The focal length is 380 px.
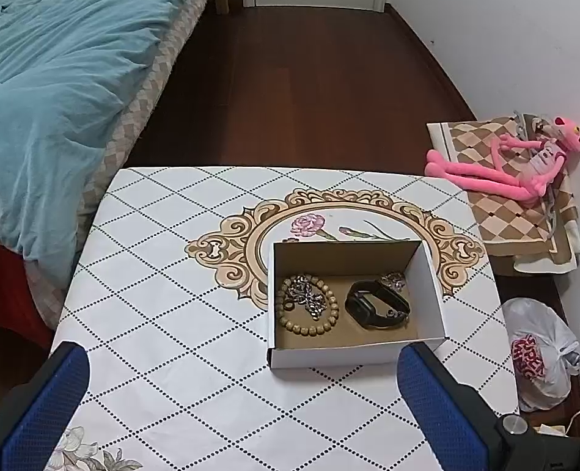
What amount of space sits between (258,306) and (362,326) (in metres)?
0.125

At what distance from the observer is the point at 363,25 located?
6.668ft

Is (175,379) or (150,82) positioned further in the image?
(150,82)

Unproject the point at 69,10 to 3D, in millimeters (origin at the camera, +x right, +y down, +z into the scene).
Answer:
(-597, -644, 779)

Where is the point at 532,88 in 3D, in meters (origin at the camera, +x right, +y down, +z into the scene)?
(0.786, -0.455, 0.943)

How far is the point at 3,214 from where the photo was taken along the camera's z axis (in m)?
0.377

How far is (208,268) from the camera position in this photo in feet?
1.527

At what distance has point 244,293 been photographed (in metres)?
0.448

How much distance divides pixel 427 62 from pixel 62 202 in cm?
187.2

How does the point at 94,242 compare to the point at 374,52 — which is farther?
the point at 374,52

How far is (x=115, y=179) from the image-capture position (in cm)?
55.2

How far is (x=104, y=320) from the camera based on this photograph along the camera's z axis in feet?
1.345

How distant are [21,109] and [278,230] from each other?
0.411 meters

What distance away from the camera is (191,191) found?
0.541 metres

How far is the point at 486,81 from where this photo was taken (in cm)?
122.8

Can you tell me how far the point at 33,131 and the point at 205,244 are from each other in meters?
0.292

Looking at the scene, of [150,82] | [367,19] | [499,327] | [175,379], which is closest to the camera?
[175,379]

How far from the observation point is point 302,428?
35.6 centimetres

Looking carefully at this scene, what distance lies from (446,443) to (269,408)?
319 millimetres

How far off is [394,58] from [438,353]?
5.775 ft

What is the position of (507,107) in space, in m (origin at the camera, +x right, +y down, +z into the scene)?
(0.783, -0.443, 1.113)

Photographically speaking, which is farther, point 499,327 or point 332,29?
point 332,29

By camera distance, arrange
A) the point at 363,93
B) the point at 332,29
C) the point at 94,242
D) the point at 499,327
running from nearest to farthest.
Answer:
the point at 499,327, the point at 94,242, the point at 363,93, the point at 332,29
